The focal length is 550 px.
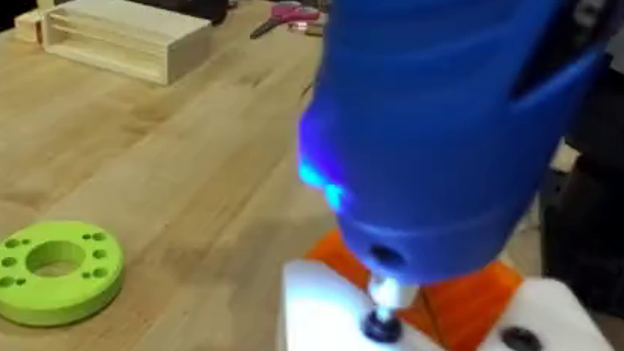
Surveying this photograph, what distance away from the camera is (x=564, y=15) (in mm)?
102

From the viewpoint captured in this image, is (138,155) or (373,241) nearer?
(373,241)

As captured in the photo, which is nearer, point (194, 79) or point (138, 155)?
point (138, 155)

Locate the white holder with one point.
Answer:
(330, 347)

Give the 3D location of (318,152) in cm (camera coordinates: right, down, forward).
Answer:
(0.1, -0.5, 12.4)

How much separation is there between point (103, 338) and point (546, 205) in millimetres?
408

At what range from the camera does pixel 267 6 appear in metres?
0.979

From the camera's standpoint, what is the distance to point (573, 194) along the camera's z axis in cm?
49.1

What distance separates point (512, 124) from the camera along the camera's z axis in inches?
4.24

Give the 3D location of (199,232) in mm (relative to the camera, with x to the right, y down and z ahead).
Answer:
(-90, 45, 432)

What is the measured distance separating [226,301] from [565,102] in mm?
302

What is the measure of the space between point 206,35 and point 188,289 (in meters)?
0.426

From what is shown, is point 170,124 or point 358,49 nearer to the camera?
point 358,49

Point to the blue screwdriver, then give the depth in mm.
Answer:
(459, 74), 104 mm

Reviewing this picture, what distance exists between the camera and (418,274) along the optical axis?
0.444 ft

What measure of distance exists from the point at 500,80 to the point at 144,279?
0.328 m

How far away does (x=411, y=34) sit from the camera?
0.105 metres

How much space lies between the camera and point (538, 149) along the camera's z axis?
0.377 feet

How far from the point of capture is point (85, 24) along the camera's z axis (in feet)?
2.195
